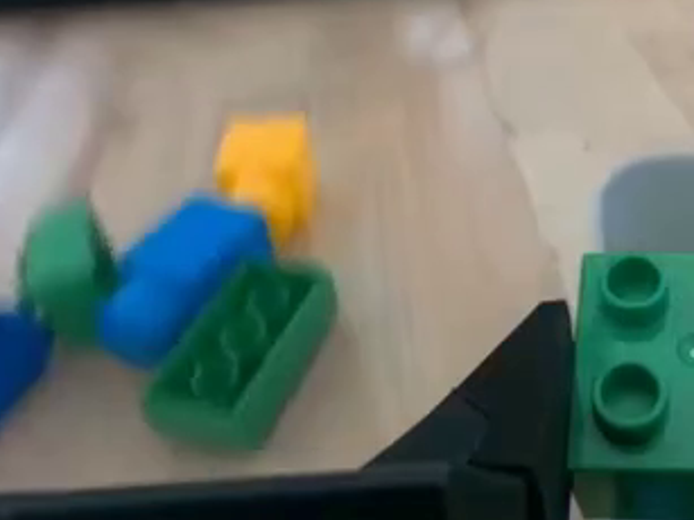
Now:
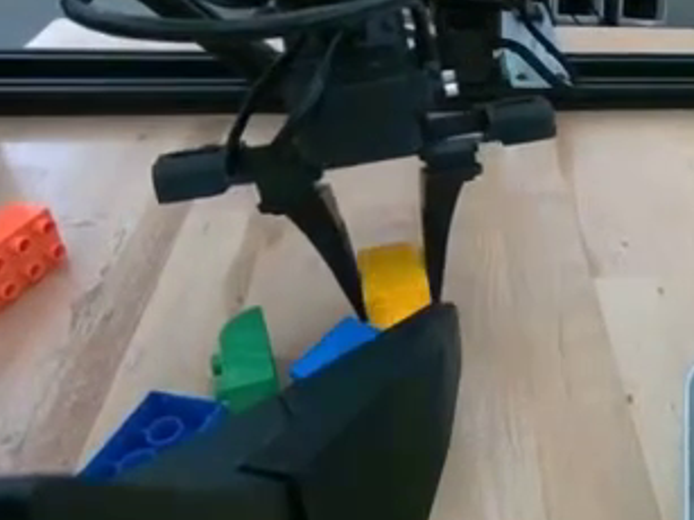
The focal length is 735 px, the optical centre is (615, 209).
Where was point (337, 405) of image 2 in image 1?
on the gripper
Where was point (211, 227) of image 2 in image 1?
[49, 120]
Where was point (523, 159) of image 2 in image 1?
[425, 28]
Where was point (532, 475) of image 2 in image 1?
[438, 354]
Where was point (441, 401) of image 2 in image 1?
on the gripper
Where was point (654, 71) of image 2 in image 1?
out of view
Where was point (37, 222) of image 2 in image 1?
out of view
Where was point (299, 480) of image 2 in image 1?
on the gripper
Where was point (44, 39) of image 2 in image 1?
out of view
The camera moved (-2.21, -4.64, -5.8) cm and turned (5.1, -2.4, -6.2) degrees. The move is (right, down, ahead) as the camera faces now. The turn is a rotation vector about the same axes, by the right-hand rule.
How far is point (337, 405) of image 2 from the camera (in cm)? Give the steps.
Same point in image 1: it moves with the camera, so can't triangulate
Depth by eye ≈ 7.2 cm
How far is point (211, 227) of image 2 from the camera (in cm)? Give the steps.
Same point in image 1: (49, 120)
Lens distortion: too large to triangulate
Depth by eye ≈ 42.5 cm
